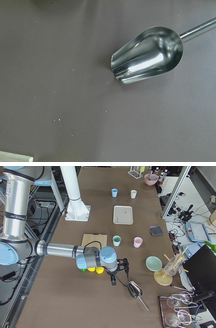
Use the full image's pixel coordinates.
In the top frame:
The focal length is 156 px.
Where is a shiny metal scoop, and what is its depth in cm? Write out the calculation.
Pixel: (148, 54)
Opposite edges: (157, 26), (173, 68)
Size in the image = sqrt((173 - 157)^2 + (68 - 26)^2) = 45 px
Real size: about 9.0 cm
Distance from the camera = focal length * real size / size in the image = 156 * 9.0 / 45 = 31.2 cm
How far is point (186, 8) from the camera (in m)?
0.360
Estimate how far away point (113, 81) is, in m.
0.344
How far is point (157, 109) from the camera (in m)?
0.333
